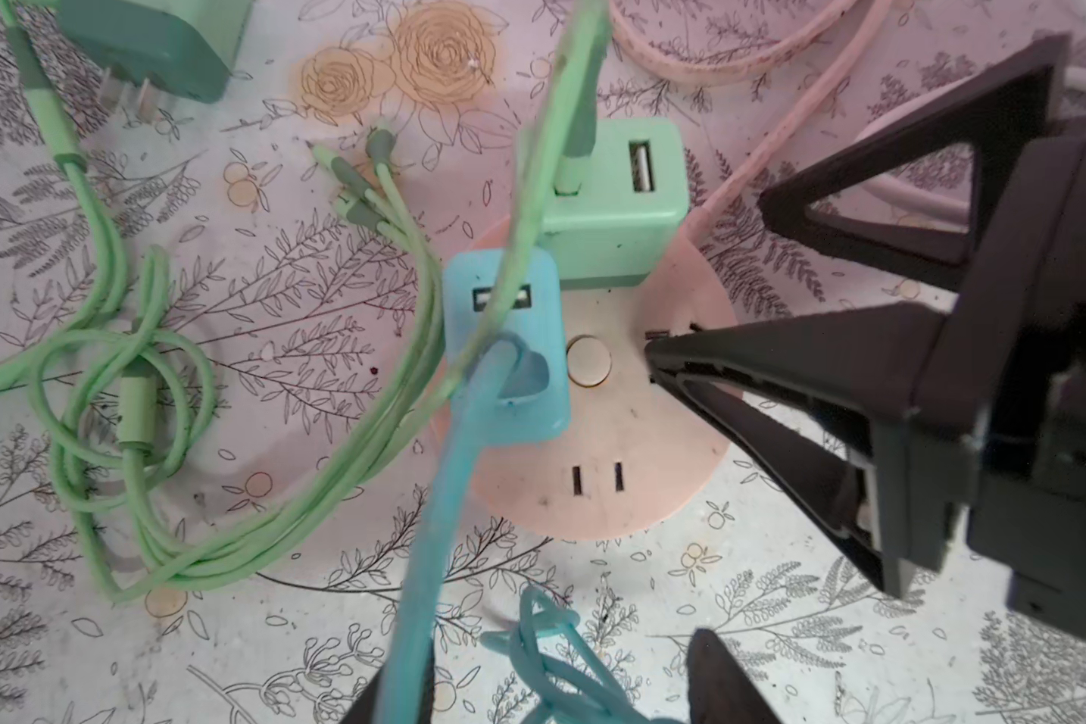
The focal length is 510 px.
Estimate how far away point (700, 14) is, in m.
0.21
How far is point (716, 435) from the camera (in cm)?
15.5
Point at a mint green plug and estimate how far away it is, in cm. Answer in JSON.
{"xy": [153, 13], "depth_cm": 16.2}
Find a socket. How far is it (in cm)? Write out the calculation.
Pixel: (602, 480)
Endpoints: (561, 538), (702, 256)
Apparent size = sqrt((702 - 561)**2 + (538 - 256)**2) = 315 px
True size ~ 9.1 cm
Distance from the camera = focal length * true size / apparent size = 510 * 9.1 / 315 = 14.7 cm
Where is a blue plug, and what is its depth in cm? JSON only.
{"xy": [532, 416], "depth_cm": 10.9}
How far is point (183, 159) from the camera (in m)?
0.18
